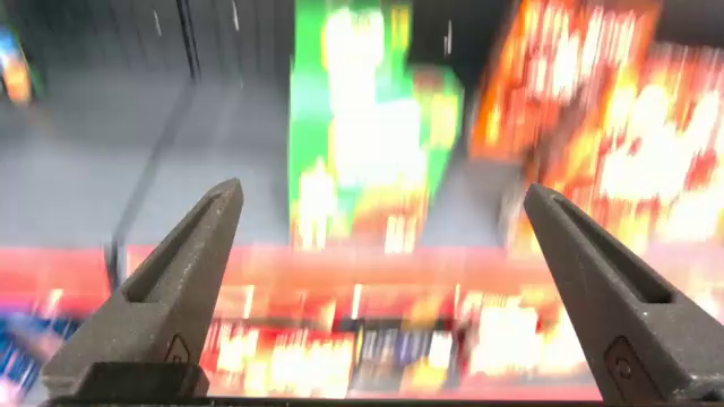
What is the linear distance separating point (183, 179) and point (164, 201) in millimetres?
32

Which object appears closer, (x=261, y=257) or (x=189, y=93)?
(x=261, y=257)

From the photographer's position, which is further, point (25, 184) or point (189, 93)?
point (189, 93)

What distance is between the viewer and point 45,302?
310 mm

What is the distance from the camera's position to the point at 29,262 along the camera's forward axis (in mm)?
295

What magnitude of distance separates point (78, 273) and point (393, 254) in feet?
0.86

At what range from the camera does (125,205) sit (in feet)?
1.09

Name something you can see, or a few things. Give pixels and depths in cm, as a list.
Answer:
- blurred green box [356, 147]: 26.3 cm

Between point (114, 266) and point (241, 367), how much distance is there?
0.31m

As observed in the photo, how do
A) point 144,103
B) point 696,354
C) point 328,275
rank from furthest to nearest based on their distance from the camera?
point 144,103 > point 328,275 > point 696,354

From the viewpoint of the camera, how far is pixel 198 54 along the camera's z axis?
0.49 metres

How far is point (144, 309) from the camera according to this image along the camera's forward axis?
7.2 cm

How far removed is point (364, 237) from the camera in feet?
1.04

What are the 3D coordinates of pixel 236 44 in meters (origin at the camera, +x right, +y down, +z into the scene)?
(-0.162, -0.208, 0.485)

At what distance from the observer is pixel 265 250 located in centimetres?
31.5

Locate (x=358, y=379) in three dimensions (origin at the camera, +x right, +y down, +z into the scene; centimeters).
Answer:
(-0.3, 29.0, 59.9)

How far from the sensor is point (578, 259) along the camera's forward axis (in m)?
0.09
